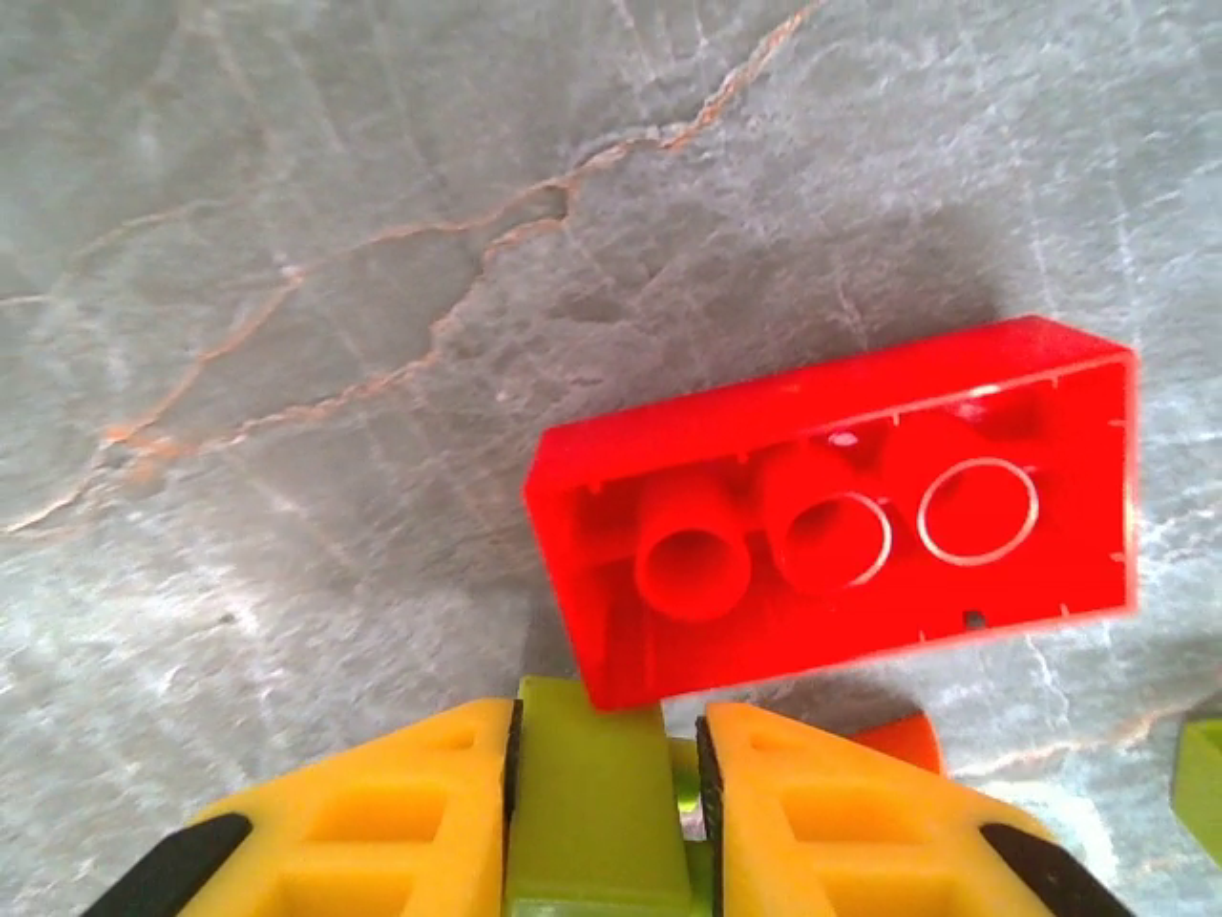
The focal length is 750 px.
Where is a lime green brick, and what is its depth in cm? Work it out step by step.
Position in the image: (596, 839)
Edges: (516, 797), (674, 797)
Size in the image = 674 - 516 = 158 px
Real size ~ 1.8 cm
Distance = focal length * real size / size in the image = 750 * 1.8 / 158 = 8.5 cm
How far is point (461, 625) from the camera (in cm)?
11.6
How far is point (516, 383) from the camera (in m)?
0.102
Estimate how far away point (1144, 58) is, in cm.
8.5
